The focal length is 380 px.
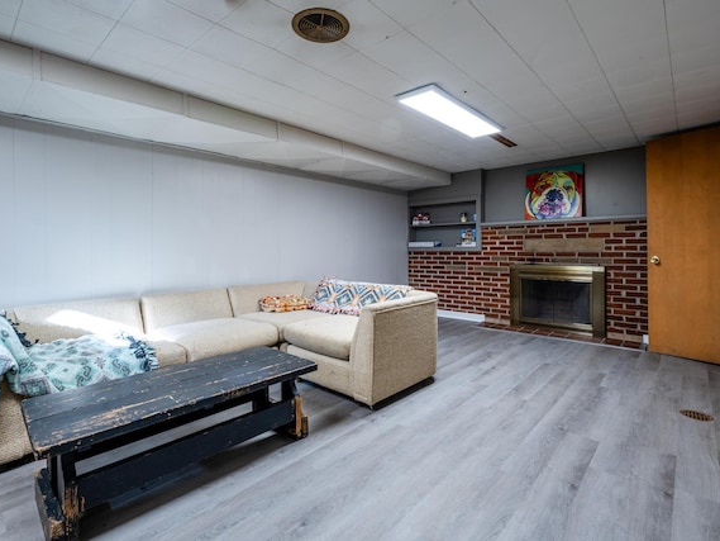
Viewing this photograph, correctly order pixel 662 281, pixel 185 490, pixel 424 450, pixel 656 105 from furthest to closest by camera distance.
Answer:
pixel 662 281
pixel 656 105
pixel 424 450
pixel 185 490

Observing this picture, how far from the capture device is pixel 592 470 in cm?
193

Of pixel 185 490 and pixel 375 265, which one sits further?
pixel 375 265

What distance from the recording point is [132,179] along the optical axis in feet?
11.0

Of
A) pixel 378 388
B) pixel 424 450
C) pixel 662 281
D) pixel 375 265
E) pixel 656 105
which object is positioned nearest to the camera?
pixel 424 450

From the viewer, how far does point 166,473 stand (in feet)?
5.58

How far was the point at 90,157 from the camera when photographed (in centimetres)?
310

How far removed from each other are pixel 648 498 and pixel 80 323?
3.63 metres

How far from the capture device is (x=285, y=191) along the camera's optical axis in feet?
15.2

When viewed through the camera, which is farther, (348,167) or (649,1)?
(348,167)

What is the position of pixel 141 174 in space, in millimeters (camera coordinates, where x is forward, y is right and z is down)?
(3401, -1981, -870)

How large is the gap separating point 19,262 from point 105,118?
124 centimetres

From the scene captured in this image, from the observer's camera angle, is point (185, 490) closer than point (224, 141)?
Yes

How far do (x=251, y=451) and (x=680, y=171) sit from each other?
15.0 ft

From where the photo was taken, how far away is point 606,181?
4745mm

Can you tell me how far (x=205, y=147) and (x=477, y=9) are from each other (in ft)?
8.94

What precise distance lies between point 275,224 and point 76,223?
1968mm

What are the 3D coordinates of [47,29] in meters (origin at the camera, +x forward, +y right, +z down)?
(1.94, -1.62, -1.25)

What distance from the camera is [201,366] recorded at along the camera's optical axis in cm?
220

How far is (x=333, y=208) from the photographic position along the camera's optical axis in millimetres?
5265

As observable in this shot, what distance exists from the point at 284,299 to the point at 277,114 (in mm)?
1865

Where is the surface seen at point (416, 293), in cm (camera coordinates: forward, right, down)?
(327, 49, 20)

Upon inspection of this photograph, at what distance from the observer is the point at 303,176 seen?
15.8 ft
